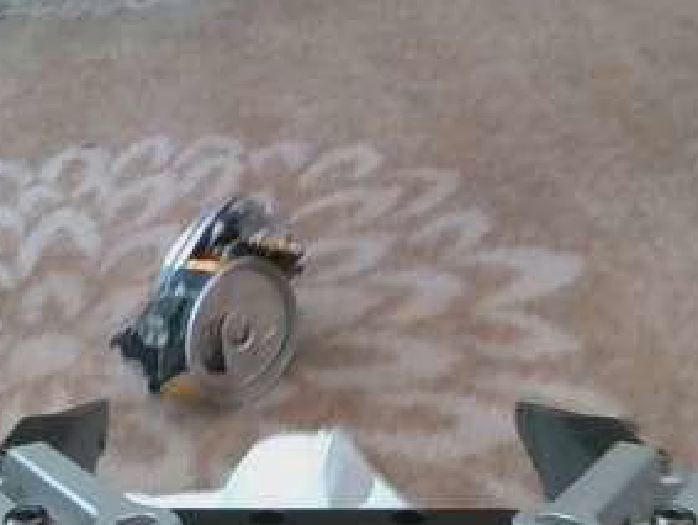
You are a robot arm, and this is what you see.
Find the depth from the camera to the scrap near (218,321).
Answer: Around 35.0 centimetres.
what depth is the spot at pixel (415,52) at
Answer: Its depth is about 66.7 centimetres.
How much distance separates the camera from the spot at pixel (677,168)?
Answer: Looks like 48.8 centimetres.
